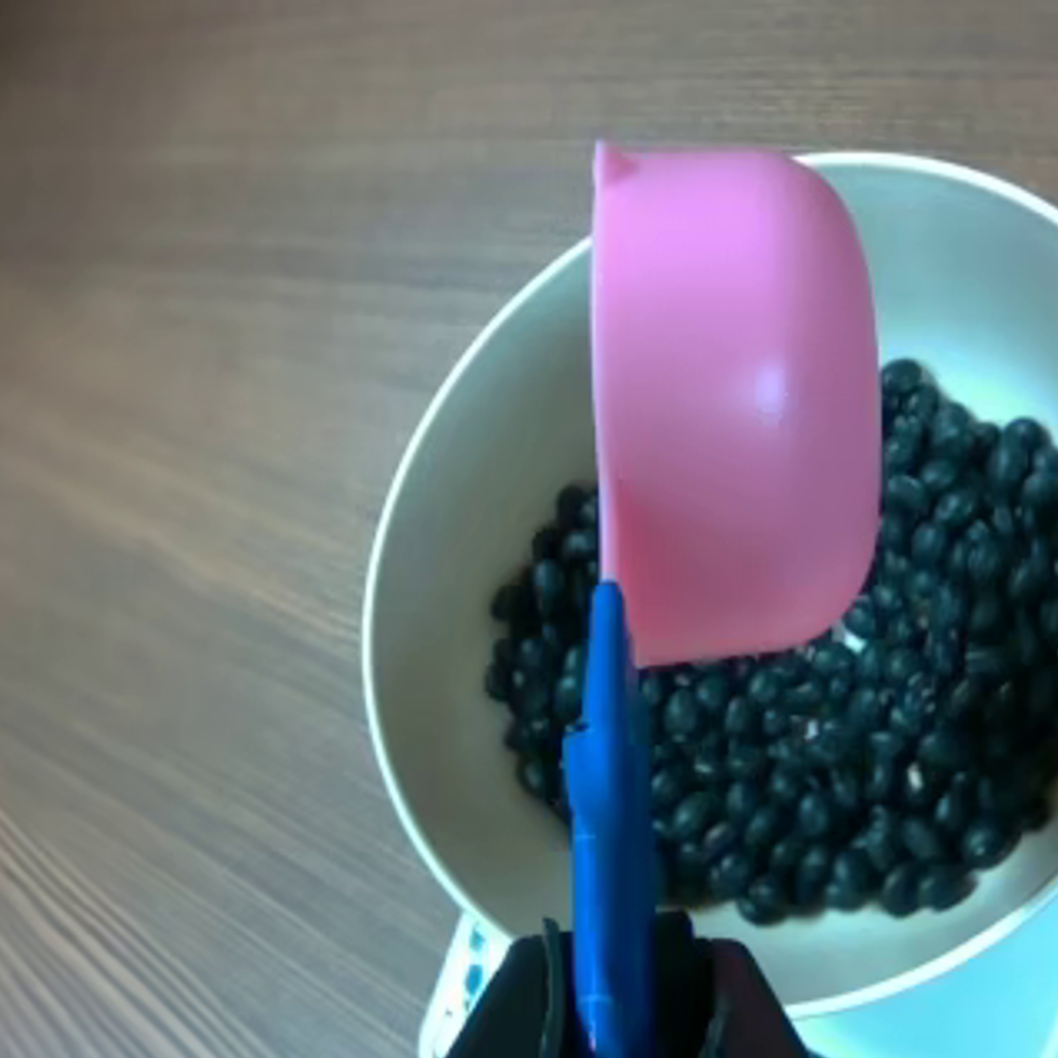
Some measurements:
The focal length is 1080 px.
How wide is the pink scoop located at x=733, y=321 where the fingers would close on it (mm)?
About 34 mm, judging by the image.
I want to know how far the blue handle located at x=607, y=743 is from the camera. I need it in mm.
93 mm, roughly.
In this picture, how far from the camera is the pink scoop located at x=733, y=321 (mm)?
125 mm, roughly.
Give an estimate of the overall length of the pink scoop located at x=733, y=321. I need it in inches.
Probably 2.5 in.
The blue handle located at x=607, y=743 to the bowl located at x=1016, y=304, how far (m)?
I'd say 0.161 m.
